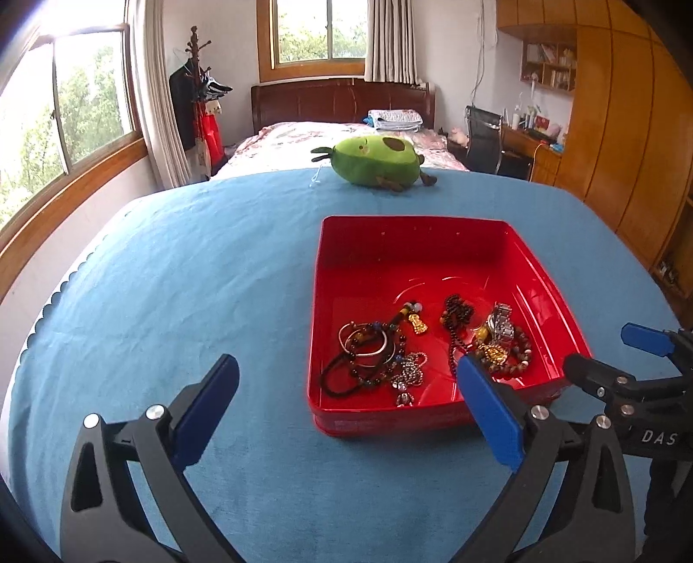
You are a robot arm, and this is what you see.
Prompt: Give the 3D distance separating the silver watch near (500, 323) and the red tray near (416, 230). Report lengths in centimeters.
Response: I'd say 15.5 cm.

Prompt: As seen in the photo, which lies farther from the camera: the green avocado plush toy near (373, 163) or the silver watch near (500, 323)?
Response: The green avocado plush toy, it's more distant.

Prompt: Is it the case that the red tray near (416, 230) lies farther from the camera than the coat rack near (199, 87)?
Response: No.

